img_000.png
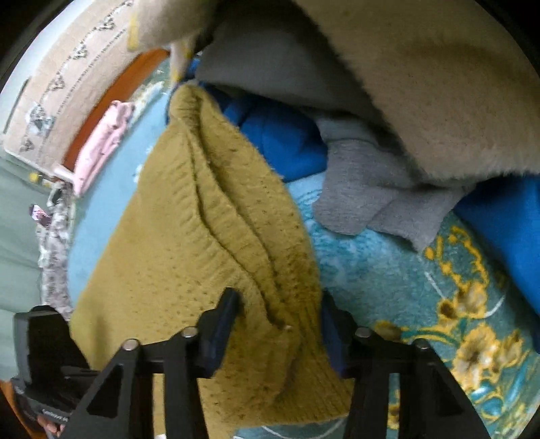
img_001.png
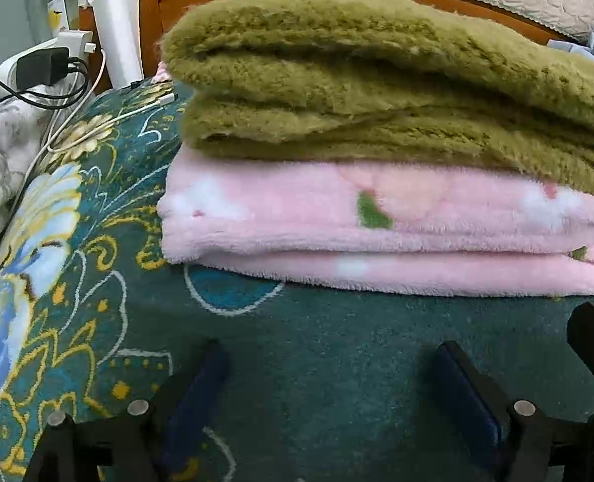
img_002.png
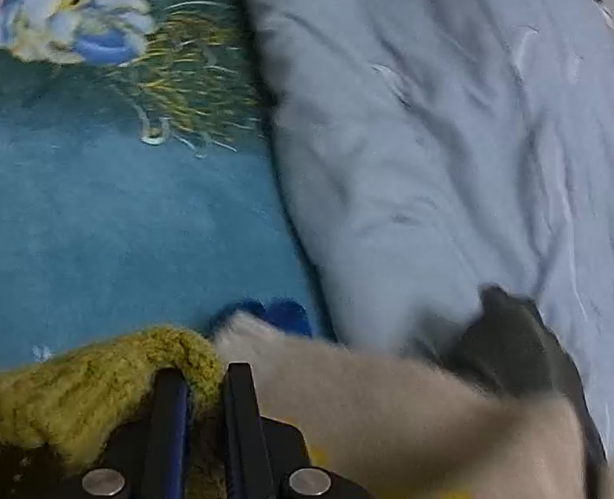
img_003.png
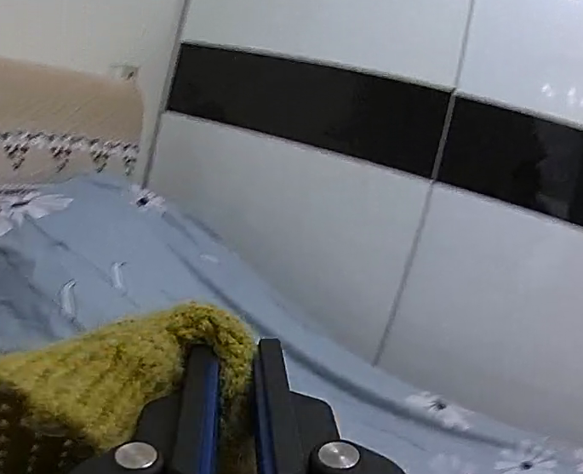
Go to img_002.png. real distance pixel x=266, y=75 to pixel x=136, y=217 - 0.21 m.
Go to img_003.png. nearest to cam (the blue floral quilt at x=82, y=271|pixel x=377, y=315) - The blue floral quilt at x=82, y=271.
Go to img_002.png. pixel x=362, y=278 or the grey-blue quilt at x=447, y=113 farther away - The grey-blue quilt at x=447, y=113.
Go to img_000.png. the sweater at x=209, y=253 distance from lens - 0.12 m.
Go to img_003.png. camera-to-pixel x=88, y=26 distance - 1.45 m.
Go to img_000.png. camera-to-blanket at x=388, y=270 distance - 0.12 m.
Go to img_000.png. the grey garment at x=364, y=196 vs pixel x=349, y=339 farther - The grey garment at x=364, y=196.
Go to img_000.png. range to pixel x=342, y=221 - 0.12 m.
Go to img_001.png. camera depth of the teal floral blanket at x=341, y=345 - 0.11 m.
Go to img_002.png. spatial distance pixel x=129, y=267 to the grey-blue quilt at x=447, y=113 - 0.39 m.
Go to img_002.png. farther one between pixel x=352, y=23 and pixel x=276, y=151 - Pixel x=352, y=23.
